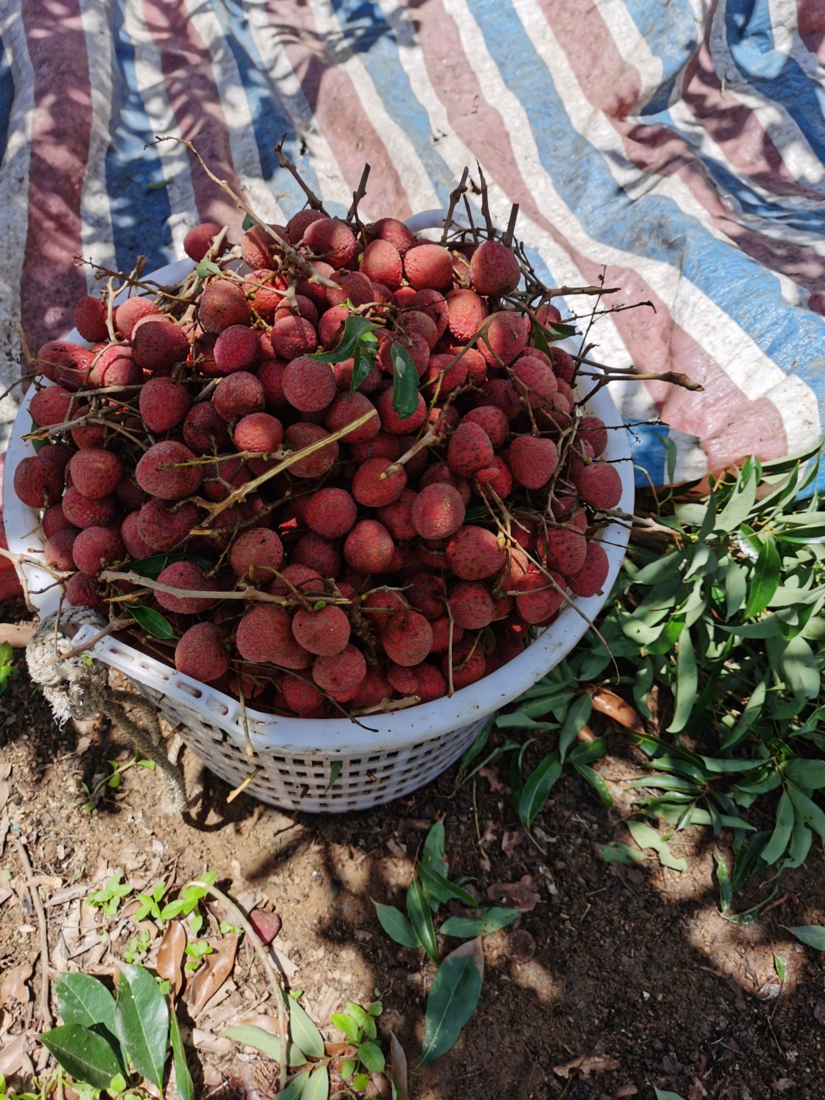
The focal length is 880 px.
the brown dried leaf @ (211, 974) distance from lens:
64 centimetres
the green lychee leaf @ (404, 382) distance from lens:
45 centimetres
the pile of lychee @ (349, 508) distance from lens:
50 centimetres
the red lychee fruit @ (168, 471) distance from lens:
48 centimetres
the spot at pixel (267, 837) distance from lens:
71 centimetres
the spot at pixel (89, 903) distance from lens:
68 centimetres
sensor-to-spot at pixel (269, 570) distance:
48 centimetres
